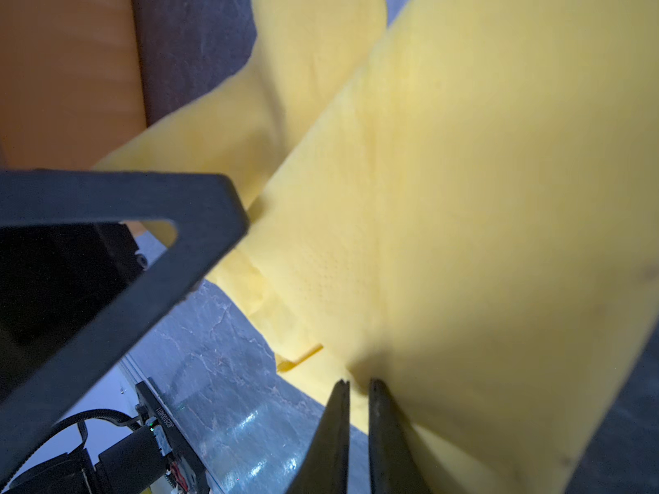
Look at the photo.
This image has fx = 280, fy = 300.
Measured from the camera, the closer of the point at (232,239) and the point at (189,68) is the point at (232,239).
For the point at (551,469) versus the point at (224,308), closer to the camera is the point at (551,469).
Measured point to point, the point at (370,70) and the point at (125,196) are 6 cm apart.
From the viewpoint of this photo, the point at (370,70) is 6 cm away.
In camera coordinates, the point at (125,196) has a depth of 7 cm.
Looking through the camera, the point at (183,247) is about 7 cm away.
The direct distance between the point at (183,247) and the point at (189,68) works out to 11 cm.
